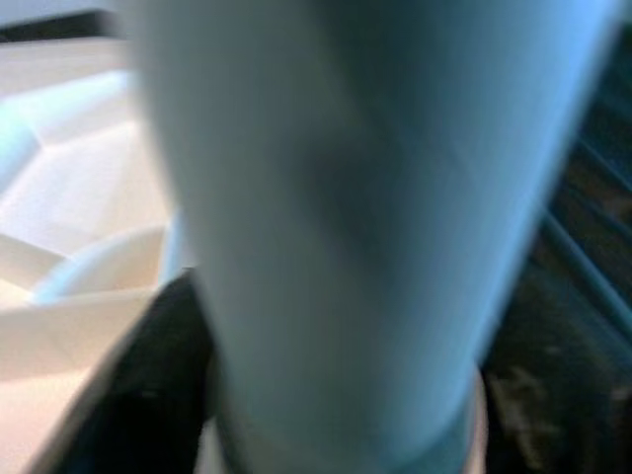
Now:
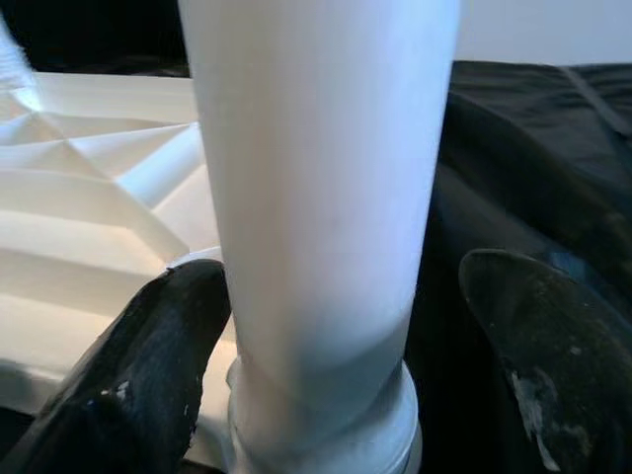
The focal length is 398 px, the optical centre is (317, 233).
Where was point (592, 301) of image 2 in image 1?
on the gripper
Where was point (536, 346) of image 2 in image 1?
on the gripper
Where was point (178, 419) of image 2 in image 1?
on the gripper
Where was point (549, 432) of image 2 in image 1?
on the gripper
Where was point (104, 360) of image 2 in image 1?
on the gripper
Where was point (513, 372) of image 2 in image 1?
on the gripper
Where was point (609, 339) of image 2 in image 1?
on the gripper
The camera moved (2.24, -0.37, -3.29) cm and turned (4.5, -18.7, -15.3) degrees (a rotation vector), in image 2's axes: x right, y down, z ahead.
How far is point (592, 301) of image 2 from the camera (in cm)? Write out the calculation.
Match in image 1: it moves with the camera, so can't triangulate
Depth ≈ 7.0 cm
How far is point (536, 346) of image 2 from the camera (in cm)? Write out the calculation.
Match in image 1: it moves with the camera, so can't triangulate
Depth ≈ 6.9 cm
